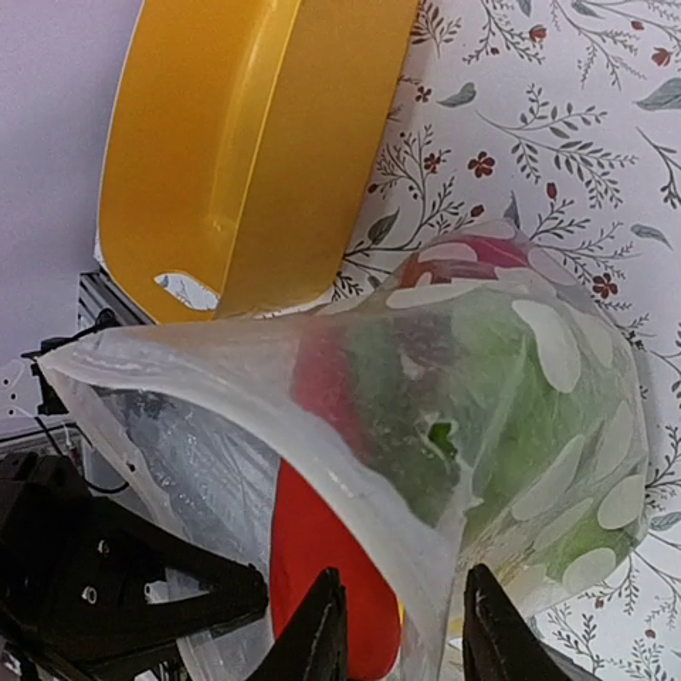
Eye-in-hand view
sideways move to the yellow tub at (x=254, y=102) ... Left: 127 mm.
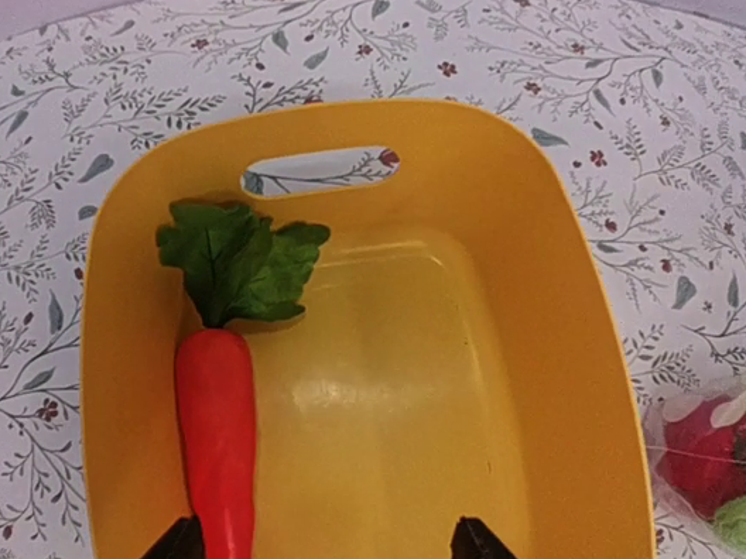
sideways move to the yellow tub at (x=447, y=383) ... Right: 70 mm.
